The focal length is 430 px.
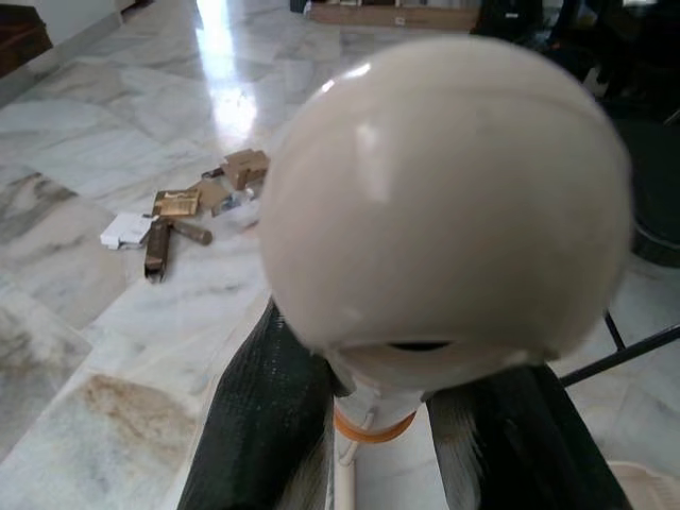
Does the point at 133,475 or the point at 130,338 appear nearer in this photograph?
the point at 133,475

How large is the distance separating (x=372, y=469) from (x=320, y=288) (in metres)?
0.830

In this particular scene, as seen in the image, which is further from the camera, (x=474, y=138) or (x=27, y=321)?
(x=27, y=321)

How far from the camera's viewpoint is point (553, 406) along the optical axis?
64 millimetres

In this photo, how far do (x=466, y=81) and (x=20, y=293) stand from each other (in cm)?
129.2

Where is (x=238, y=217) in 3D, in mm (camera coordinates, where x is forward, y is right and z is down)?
(1252, -311, -109)

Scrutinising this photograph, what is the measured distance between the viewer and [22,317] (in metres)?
1.007

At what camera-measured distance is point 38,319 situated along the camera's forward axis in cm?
100.2

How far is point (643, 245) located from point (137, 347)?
97.6 cm

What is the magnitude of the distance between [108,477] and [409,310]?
3.036 feet

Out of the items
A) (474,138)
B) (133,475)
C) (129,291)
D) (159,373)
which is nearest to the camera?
(474,138)

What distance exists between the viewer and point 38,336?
3.183 ft

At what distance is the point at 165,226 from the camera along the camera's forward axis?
46.68 inches

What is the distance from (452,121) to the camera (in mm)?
54

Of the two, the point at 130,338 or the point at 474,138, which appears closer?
the point at 474,138

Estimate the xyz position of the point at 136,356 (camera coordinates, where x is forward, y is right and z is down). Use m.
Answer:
(0.940, -0.457, 0.221)

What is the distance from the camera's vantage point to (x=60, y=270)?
1110mm

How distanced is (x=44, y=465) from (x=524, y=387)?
3.254 ft

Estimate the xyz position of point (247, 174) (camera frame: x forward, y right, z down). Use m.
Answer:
(1.314, -0.301, -0.243)

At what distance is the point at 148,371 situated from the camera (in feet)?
3.005

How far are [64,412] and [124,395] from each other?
0.113m

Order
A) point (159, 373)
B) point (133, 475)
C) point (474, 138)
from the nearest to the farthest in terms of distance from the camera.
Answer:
point (474, 138) < point (133, 475) < point (159, 373)

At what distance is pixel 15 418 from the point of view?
844mm
